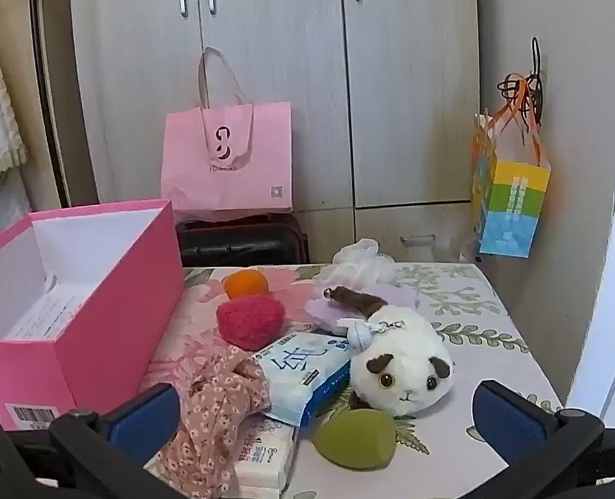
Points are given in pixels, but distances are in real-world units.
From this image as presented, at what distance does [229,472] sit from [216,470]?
0.01 metres

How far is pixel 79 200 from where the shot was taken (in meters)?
1.32

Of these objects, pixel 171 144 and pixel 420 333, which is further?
pixel 171 144

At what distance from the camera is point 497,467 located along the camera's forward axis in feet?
0.87

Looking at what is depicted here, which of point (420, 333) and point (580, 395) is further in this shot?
point (580, 395)

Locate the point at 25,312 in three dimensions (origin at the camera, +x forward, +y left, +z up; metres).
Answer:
(0.485, 0.346, -0.070)

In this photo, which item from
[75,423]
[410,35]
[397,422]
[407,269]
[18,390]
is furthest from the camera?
[410,35]

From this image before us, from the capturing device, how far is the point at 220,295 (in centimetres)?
51.7

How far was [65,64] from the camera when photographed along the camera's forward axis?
3.874 feet

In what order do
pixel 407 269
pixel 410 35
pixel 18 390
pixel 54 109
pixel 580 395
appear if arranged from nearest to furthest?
1. pixel 18 390
2. pixel 407 269
3. pixel 580 395
4. pixel 410 35
5. pixel 54 109

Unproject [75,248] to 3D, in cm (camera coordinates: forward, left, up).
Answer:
(52.5, 28.9, 0.6)

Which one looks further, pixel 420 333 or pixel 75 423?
pixel 420 333

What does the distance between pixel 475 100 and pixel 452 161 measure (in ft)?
0.58

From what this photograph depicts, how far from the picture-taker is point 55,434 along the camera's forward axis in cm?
7.2

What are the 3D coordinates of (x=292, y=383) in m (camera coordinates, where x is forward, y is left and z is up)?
(0.312, 0.011, -0.093)

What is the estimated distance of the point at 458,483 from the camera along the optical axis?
0.26 meters

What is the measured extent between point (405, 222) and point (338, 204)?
0.631 ft

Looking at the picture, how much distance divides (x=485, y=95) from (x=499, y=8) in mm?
239

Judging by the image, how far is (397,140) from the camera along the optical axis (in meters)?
1.15

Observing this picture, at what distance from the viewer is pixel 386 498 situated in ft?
0.84

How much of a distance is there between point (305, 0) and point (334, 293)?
88.8 cm

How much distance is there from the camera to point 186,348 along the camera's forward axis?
0.42m

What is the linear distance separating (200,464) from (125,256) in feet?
0.63
